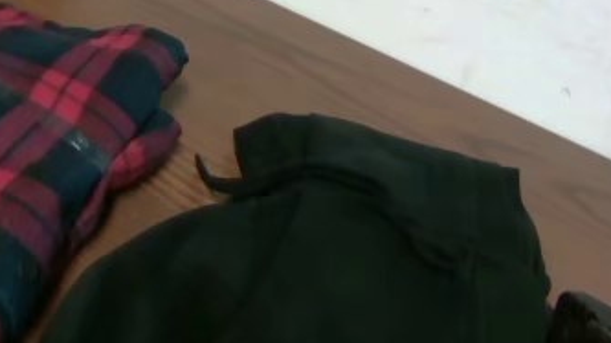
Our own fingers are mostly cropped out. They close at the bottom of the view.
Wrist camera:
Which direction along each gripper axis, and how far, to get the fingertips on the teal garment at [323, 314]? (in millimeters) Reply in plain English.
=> It's 31 millimetres to the right, 113 millimetres down and 118 millimetres forward in the gripper's frame.
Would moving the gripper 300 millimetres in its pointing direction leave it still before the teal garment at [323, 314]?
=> No
